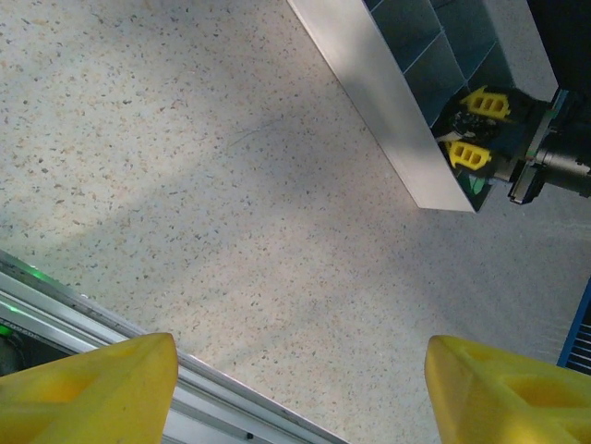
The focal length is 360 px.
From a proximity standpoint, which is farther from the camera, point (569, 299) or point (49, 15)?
point (569, 299)

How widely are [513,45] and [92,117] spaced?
61.4 centimetres

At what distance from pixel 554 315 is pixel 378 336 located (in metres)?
0.509

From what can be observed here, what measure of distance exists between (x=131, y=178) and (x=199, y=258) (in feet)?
0.286

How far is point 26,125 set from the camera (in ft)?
0.798

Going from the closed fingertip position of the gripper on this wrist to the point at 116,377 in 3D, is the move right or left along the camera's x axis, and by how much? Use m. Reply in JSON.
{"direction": "left", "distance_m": 0.035}

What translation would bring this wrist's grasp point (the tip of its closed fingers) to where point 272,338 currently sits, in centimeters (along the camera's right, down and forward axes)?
(-2.4, 8.4, 27.1)

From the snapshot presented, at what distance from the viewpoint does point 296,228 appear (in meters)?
0.370

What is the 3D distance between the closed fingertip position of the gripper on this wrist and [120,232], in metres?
0.234

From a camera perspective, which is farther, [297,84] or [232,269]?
[297,84]

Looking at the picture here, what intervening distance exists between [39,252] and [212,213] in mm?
131

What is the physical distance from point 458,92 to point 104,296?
1.260ft

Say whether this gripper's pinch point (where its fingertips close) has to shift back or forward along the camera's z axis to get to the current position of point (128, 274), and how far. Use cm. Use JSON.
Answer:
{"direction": "forward", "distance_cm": 19.3}

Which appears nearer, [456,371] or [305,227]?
[456,371]

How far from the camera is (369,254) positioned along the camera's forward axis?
0.429m

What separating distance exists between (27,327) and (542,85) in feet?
2.593

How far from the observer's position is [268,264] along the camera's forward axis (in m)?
0.355

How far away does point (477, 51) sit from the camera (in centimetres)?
39.8

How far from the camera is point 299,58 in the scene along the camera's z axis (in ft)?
1.166

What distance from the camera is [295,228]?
36.9cm

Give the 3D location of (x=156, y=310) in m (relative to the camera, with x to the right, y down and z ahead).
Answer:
(-0.116, 0.074, 0.300)

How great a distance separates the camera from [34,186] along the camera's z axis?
0.814ft

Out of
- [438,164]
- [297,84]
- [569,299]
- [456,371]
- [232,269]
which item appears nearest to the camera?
[456,371]

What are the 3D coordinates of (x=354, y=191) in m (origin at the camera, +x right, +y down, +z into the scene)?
(0.066, -0.034, 0.407)

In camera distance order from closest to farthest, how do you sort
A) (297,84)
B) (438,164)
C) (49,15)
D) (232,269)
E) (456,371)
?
(456,371), (49,15), (232,269), (297,84), (438,164)

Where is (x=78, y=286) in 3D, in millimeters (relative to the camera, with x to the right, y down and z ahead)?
(-163, 48, 267)

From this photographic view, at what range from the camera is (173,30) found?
0.290 metres
